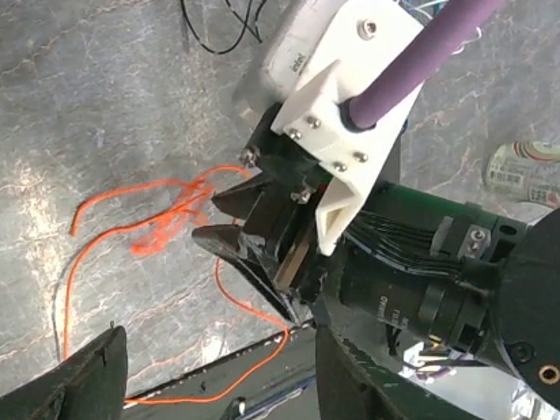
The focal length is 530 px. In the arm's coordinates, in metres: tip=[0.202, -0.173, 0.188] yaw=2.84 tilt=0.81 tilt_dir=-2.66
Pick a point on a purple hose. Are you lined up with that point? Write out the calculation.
Purple hose: pixel (423, 57)
Spot straight below the gripper: (19, 218)
Offset right in the picture ≈ 0.036 m
Offset up in the picture ≈ 0.073 m
Picture right, in the arm's axes = (cos(yaw), sin(yaw)) = (cos(2.84), sin(2.84)) = (-0.955, 0.297)
Picture up, in the arm's axes = (-sin(yaw), cos(yaw)) = (-0.297, -0.955)
Move = offset right · picture right + offset up · picture up = 0.036 · (-0.955, 0.297) + 0.073 · (-0.297, -0.955) = (-0.056, -0.059) m
Goal = tip + move = (0.202, -0.173) + (-0.056, -0.059) = (0.146, -0.232) m
Distance to move = √((-0.056)² + (-0.059)²) = 0.081 m
Lined up (within 0.02 m)? 0.081 ≥ 0.02, so no
